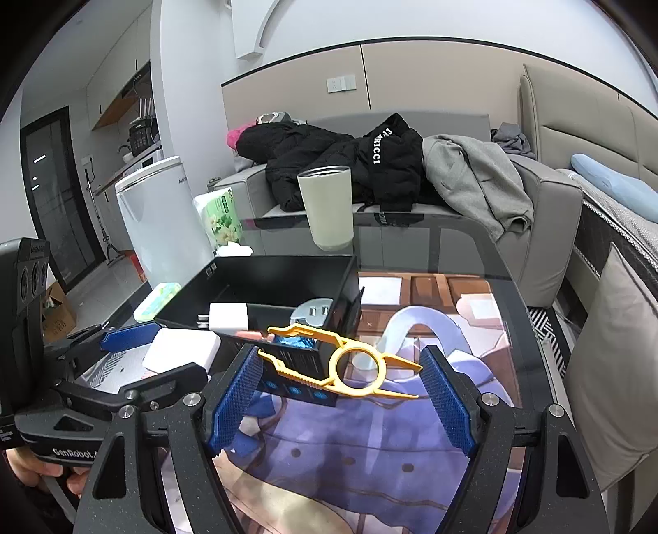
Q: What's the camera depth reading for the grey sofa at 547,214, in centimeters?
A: 55.8 cm
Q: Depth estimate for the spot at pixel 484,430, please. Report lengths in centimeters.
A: 5.7 cm
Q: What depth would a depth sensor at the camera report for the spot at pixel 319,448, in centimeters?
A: 15.8 cm
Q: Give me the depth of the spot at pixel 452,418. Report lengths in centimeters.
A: 7.2 cm
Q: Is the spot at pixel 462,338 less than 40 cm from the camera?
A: Yes
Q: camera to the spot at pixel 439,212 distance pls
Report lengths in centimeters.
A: 71.9 cm
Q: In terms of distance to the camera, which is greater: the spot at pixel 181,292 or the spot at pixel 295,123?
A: The spot at pixel 295,123
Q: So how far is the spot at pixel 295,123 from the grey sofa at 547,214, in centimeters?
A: 121.7 cm
